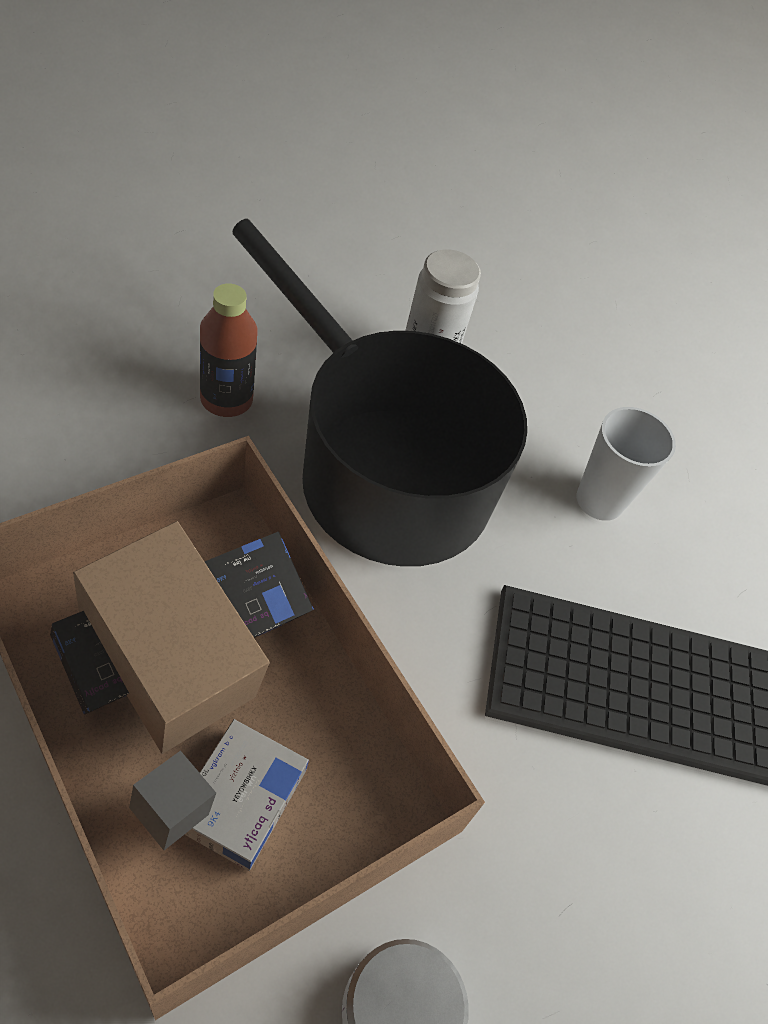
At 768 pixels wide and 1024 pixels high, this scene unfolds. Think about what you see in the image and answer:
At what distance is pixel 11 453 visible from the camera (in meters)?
0.87

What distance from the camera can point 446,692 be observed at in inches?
31.66

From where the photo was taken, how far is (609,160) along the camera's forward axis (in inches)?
52.21

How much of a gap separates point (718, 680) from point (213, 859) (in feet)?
1.53

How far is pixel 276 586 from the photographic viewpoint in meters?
0.75

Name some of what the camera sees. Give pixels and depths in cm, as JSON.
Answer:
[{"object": "box", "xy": [170, 634], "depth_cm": 64.5}, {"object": "bottle", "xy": [227, 353], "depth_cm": 86.8}]

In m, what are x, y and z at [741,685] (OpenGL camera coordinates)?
(0.326, -0.158, -0.840)

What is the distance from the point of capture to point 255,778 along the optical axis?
0.70 meters

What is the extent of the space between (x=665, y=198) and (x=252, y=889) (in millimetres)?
1065

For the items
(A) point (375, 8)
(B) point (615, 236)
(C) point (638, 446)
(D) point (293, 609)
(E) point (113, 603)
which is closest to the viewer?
(E) point (113, 603)

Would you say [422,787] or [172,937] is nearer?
[172,937]

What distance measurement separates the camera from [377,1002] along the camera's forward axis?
625 mm

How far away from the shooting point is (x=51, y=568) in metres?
0.81

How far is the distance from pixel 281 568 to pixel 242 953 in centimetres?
28.6

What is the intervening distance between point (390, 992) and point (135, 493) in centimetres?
44.5

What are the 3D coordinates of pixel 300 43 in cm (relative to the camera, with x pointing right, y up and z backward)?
(-12.4, 69.9, -137.4)

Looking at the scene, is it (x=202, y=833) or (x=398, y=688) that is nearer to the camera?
(x=202, y=833)

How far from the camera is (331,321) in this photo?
87.4 centimetres
